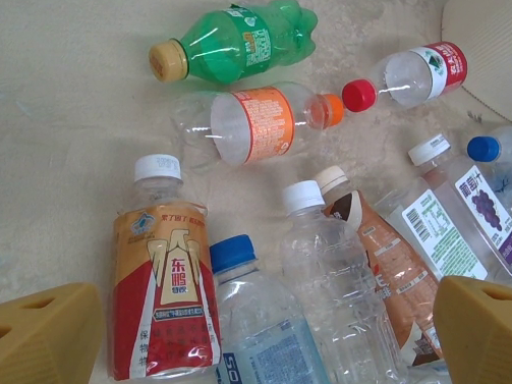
If you scanned the image starting at its left edge, which would you reach last, the brownish-orange bottle near [405, 285] or the green bottle near [236, 42]? Answer in JSON.
Answer:
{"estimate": "the brownish-orange bottle"}
Would it be false to say the brownish-orange bottle near [405, 285] is to the left of the tan cap near [168, 61] from the camera's view? Answer in JSON.
Answer:
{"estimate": "yes"}
To bring the green bottle near [236, 42] horizontally closer to the white cap near [157, 164], is moving it rightward in the image the wrong way? Answer in JSON.
Answer:
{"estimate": "yes"}
Reading the image from its top edge downward, does the brownish-orange bottle near [405, 285] come before the green bottle near [236, 42]? Answer in JSON.
Answer:
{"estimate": "no"}
Ranking the objects by how close they appear to the image's bottom edge, closest first, does the white cap near [157, 164] rank above the green bottle near [236, 42]? Answer in JSON.
Answer:
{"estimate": "yes"}
